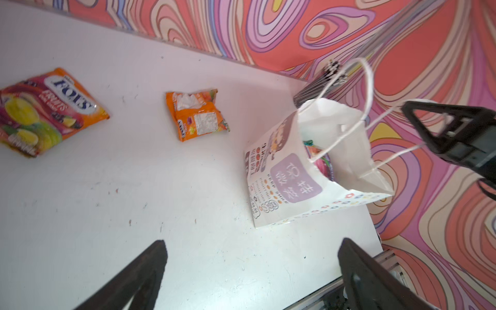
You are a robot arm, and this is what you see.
**Question:** What is the lateral distance, with direction, from the gripper tips to the orange packet at (x=199, y=118)? Answer in millimeters. Leave out the unit. Positive means right.
**Answer:** -121

**Question:** Along the gripper's forward direction, how far do the fingertips have left to the orange packet at (x=199, y=118)? Answer in millimeters. Leave out the unit.
**Answer:** 361

**Question:** How much do the fingers need to go left or right to get in line with the white paper carrier bag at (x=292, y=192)? Answer in millimeters. Leave out the unit. Use signs: + is right.
**Answer:** +74

**Question:** camera to the white paper carrier bag distance pls
Answer in millimeters. Leave out the unit.
**Answer:** 289

